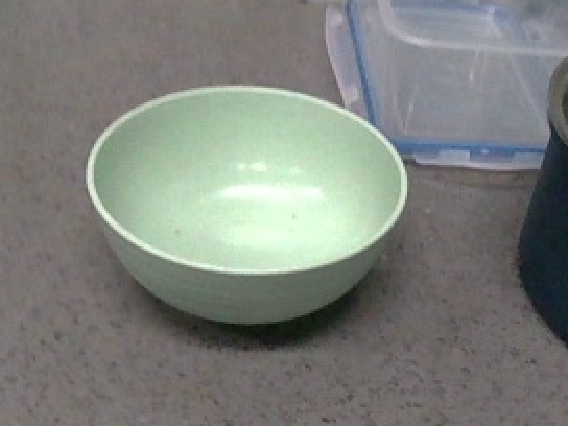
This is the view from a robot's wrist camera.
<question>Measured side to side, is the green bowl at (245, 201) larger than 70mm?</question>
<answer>yes</answer>
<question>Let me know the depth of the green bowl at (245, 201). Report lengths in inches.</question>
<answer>16.2in</answer>
